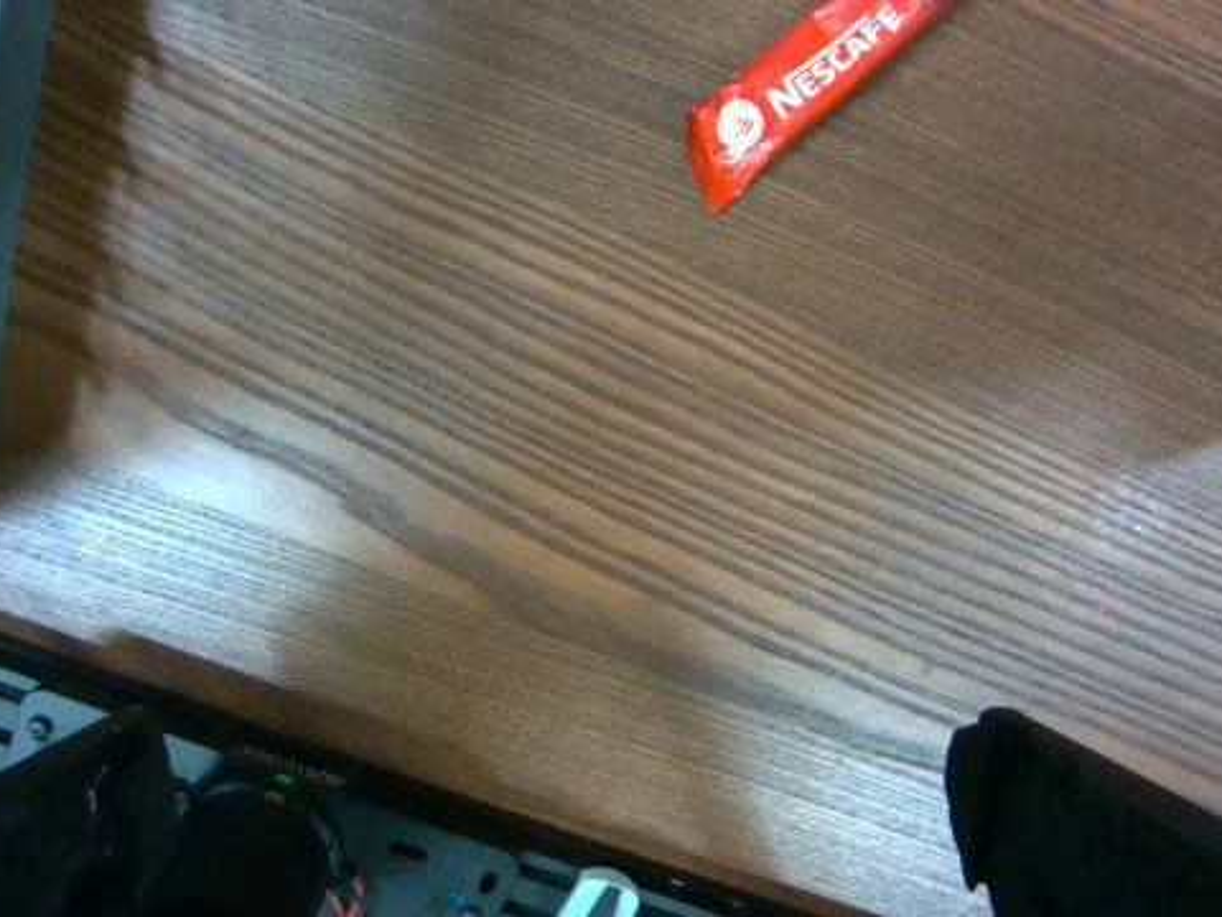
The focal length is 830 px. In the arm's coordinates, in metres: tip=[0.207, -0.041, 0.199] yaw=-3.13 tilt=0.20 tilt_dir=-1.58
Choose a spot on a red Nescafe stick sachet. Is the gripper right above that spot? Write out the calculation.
Red Nescafe stick sachet: at (759, 103)
Spot straight below the gripper: (568, 403)
Error right in the picture ≈ 0.061 m
Error up in the picture ≈ 0.102 m
Picture right, in the arm's axes = (cos(yaw), sin(yaw)) = (cos(-3.13), sin(-3.13)) = (-1.000, -0.012)
Picture up, in the arm's axes = (-sin(yaw), cos(yaw)) = (0.012, -1.000)
Move = error right × picture right + error up × picture up = 0.061 × (-1.000, -0.012) + 0.102 × (0.012, -1.000) = (-0.060, -0.103) m
Goal = tip + move = (0.207, -0.041) + (-0.060, -0.103) = (0.147, -0.144) m
Distance to move = √((-0.060)² + (-0.103)²) = 0.119 m
Lined up (within 0.02 m)? 0.119 ≥ 0.02, so no
